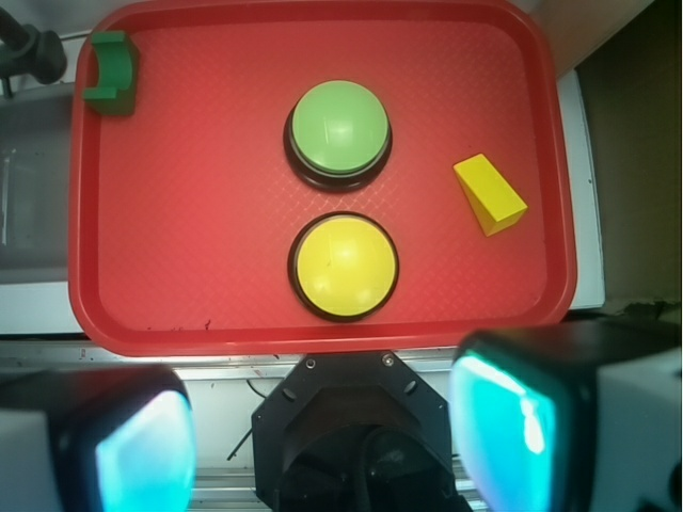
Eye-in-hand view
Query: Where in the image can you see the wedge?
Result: x=491, y=193
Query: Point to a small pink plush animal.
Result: not in frame
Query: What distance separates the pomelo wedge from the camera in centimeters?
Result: no pomelo wedge visible
